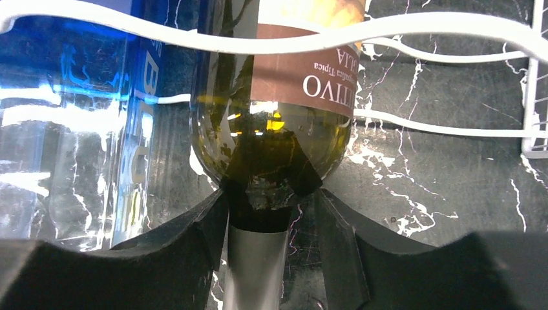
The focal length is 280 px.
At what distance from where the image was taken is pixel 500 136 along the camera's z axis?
0.522 ft

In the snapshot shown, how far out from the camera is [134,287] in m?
0.053

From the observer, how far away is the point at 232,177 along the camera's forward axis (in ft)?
0.367

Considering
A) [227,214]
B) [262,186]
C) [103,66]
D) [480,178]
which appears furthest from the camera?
[103,66]

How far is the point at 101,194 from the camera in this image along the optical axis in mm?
186

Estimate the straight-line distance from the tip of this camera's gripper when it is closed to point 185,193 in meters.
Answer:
0.067

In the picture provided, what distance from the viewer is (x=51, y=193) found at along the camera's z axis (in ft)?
0.612

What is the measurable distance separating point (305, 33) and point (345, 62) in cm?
2.1

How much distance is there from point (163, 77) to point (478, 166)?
0.203m

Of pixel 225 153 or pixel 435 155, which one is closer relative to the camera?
pixel 225 153

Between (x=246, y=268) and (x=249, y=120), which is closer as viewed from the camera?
(x=249, y=120)

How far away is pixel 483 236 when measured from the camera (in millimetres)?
36

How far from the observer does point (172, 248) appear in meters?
0.072

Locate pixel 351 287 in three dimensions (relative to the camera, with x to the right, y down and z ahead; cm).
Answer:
(2.2, 3.7, 8.0)

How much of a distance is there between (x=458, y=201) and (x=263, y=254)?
0.391ft

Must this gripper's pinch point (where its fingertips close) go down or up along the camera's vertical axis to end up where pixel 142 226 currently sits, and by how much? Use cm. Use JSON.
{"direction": "down", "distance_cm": 2.5}

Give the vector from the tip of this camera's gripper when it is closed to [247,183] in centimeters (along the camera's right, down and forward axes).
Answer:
(-0.9, -0.9, -3.9)

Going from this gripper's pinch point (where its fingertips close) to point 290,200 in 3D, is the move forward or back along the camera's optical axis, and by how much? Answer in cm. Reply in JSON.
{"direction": "back", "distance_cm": 3.1}

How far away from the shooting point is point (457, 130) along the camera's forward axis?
0.516ft

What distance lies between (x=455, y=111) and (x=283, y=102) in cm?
12.3

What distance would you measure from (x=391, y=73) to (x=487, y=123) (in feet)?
0.201

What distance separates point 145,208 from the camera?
7.35 inches

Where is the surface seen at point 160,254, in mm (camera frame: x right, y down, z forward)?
(-26, 22, 65)

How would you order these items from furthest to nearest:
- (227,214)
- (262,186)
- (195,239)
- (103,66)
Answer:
(103,66) → (227,214) → (262,186) → (195,239)

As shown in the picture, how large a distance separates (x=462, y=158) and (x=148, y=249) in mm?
170

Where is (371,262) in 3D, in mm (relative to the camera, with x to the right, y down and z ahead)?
(22, 24, 64)
